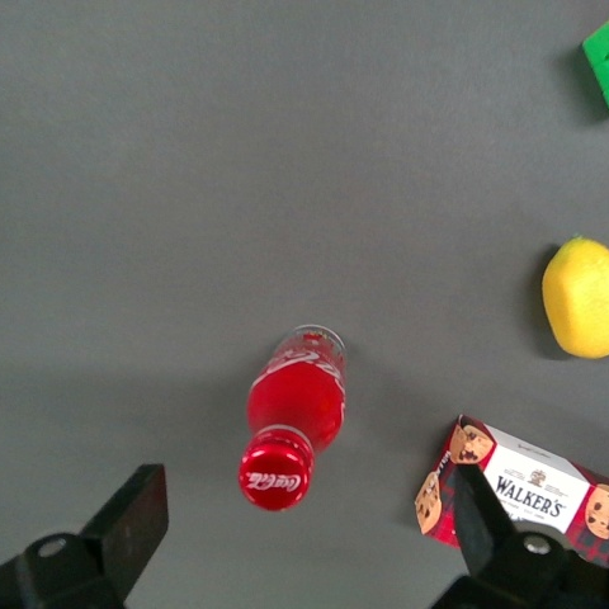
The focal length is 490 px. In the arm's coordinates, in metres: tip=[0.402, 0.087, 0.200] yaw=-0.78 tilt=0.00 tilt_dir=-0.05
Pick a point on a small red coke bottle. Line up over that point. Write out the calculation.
Small red coke bottle: at (297, 392)
Spot straight below the gripper: (316, 392)
Offset right in the picture: about -0.009 m
Offset up in the picture: about 0.001 m
Picture right, in the arm's axes = (cos(yaw), sin(yaw)) = (cos(-0.78), sin(-0.78)) = (0.711, -0.703)
Picture up, in the arm's axes = (-sin(yaw), cos(yaw)) = (0.703, 0.711)
Move = offset right * picture right + offset up * picture up = -0.009 * (0.711, -0.703) + 0.001 * (0.703, 0.711) = (-0.006, 0.007) m
New position = tip + move = (0.402, 0.087) + (-0.006, 0.007) = (0.396, 0.094) m
Length of the move = sqrt((-0.006)^2 + 0.007^2) = 0.009 m
Lined up before the move (within 0.02 m)? 0.009 < 0.02, so yes
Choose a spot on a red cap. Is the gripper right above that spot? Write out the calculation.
Red cap: at (277, 459)
Spot straight below the gripper: (316, 392)
Offset right in the picture: about -0.013 m
Offset up in the picture: about -0.011 m
Picture right, in the arm's axes = (cos(yaw), sin(yaw)) = (cos(-0.78), sin(-0.78)) = (0.711, -0.703)
Picture up, in the arm's axes = (-sin(yaw), cos(yaw)) = (0.703, 0.711)
Move = offset right * picture right + offset up * picture up = -0.013 * (0.711, -0.703) + (-0.011) * (0.703, 0.711) = (-0.017, 0.001) m
New position = tip + move = (0.402, 0.087) + (-0.017, 0.001) = (0.385, 0.088) m
Length of the move = sqrt((-0.017)^2 + 0.001^2) = 0.017 m
Lined up (within 0.02 m)? 0.017 < 0.02, so yes
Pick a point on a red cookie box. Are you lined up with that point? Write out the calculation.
Red cookie box: at (604, 517)
Spot straight below the gripper: (316, 392)
Offset right in the picture: about 0.197 m
Offset up in the picture: about -0.125 m
Picture right, in the arm's axes = (cos(yaw), sin(yaw)) = (cos(-0.78), sin(-0.78)) = (0.711, -0.703)
Picture up, in the arm's axes = (-sin(yaw), cos(yaw)) = (0.703, 0.711)
Move = offset right * picture right + offset up * picture up = 0.197 * (0.711, -0.703) + (-0.125) * (0.703, 0.711) = (0.052, -0.227) m
New position = tip + move = (0.402, 0.087) + (0.052, -0.227) = (0.454, -0.140) m
Length of the move = sqrt(0.052^2 + (-0.227)^2) = 0.233 m
Lined up (within 0.02 m)? 0.233 >= 0.02, so no
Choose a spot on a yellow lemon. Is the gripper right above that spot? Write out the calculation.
Yellow lemon: at (588, 291)
Spot straight below the gripper: (316, 392)
Offset right in the picture: about 0.172 m
Offset up in the picture: about 0.038 m
Picture right, in the arm's axes = (cos(yaw), sin(yaw)) = (cos(-0.78), sin(-0.78)) = (0.711, -0.703)
Picture up, in the arm's axes = (-sin(yaw), cos(yaw)) = (0.703, 0.711)
Move = offset right * picture right + offset up * picture up = 0.172 * (0.711, -0.703) + 0.038 * (0.703, 0.711) = (0.149, -0.094) m
New position = tip + move = (0.402, 0.087) + (0.149, -0.094) = (0.551, -0.007) m
Length of the move = sqrt(0.149^2 + (-0.094)^2) = 0.176 m
Lined up (within 0.02 m)? 0.176 >= 0.02, so no
